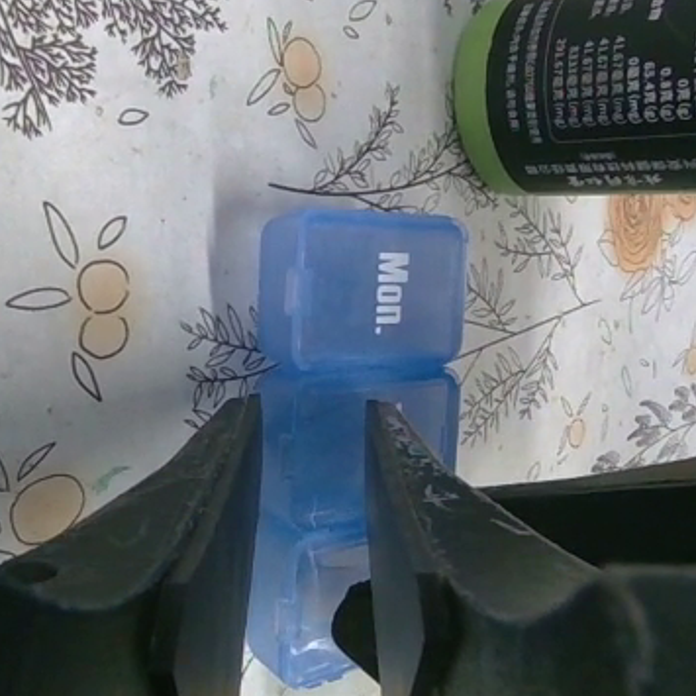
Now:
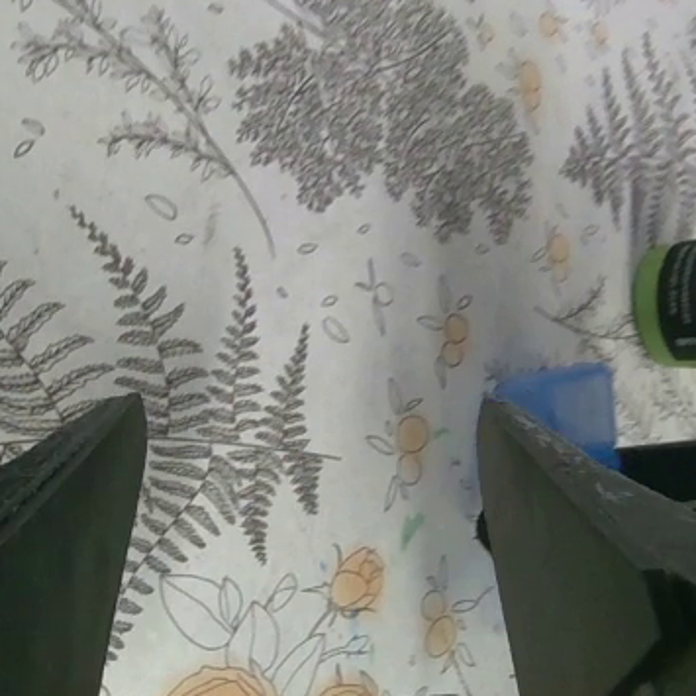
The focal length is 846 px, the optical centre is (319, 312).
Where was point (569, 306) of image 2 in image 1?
[338, 158]
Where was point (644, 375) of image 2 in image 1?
[482, 218]
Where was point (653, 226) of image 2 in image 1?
out of view
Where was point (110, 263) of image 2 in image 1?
out of view
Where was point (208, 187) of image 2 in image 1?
out of view
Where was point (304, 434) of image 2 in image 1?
out of view
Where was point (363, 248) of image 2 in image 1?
out of view
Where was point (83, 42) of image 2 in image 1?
out of view
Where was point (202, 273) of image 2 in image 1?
out of view
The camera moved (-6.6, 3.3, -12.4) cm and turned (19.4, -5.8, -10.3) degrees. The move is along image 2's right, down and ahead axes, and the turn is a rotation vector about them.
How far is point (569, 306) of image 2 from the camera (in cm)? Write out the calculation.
In image 1: (338, 158)
Lens distortion: small
Without the rotation = (338, 158) rotated by (-19.4, 5.8, 10.3) degrees = (426, 460)
Disparity in y = 460 − 306 = 154 px
Pixels from centre = 460 − 312 = 148 px
Depth = (focal length × move down − pixels from centre × move ahead) ÷ disparity = (846 × 3.3 − 148 × (-12.4)) ÷ 154 = (2791.8 − (-1835.2)) ÷ 154 = 4627 ÷ 154 = 30.0 cm
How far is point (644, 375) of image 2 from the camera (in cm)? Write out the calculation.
In image 1: (482, 218)
Lens distortion: small
Without the rotation = (482, 218) rotated by (-19.4, 5.8, 10.3) degrees = (567, 549)
Disparity in y = 549 − 375 = 174 px
Pixels from centre = 549 − 312 = 237 px
Depth = (focal length × move down − pixels from centre × move ahead) ÷ disparity = (846 × 3.3 − 237 × (-12.4)) ÷ 174 = (2791.8 − (-2938.8)) ÷ 174 = 5730.6 ÷ 174 = 32.9 cm
